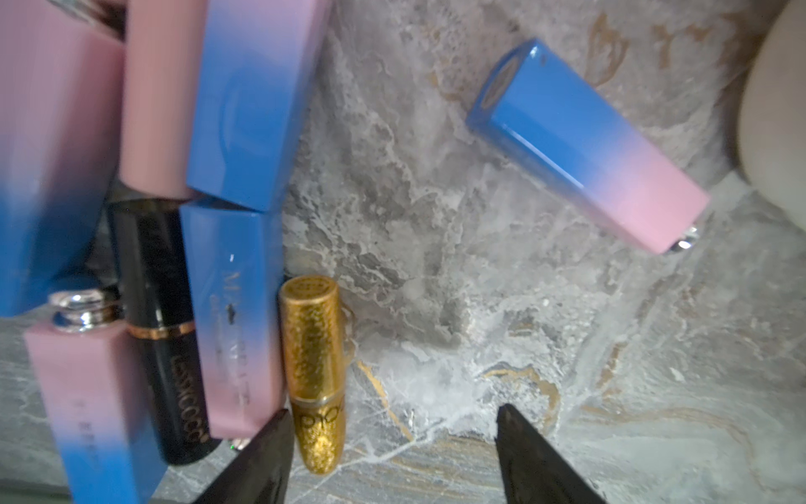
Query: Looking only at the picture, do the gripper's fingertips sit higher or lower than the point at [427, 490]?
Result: Higher
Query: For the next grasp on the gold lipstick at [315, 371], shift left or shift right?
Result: Left
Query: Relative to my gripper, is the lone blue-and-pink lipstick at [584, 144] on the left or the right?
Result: Right
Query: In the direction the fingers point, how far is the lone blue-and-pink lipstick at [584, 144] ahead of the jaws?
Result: 0.5 in
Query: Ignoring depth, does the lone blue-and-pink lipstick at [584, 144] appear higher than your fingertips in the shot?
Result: Yes
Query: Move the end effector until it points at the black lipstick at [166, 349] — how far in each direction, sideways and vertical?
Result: Left: 2.5 in, up: 1.3 in
